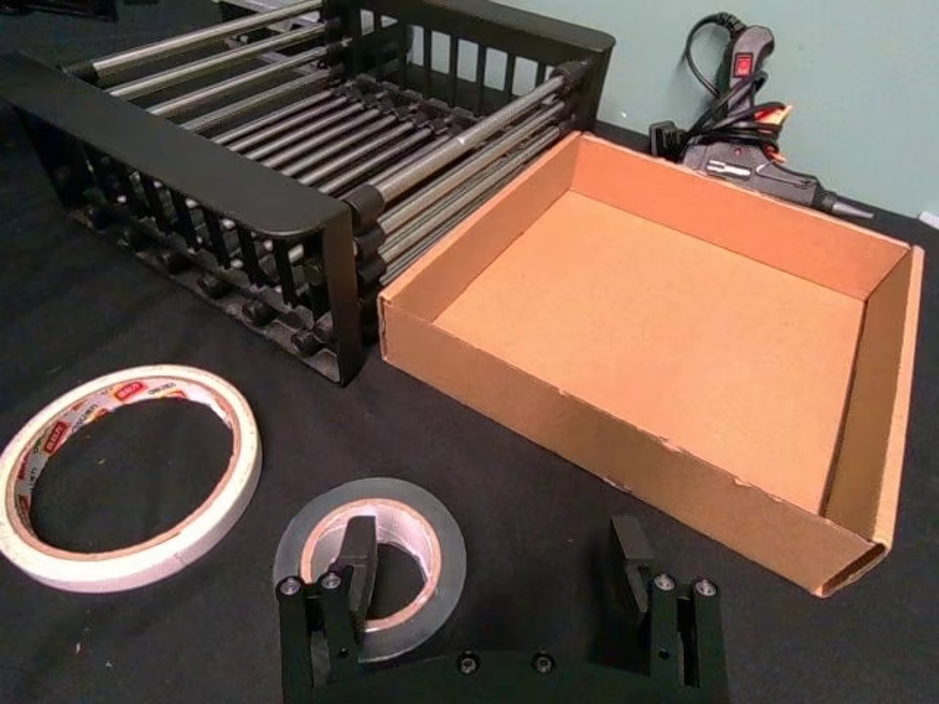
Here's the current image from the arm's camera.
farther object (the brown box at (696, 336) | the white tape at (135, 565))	the brown box
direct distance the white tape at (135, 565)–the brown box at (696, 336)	26.1 centimetres
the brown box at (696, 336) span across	20.1 centimetres
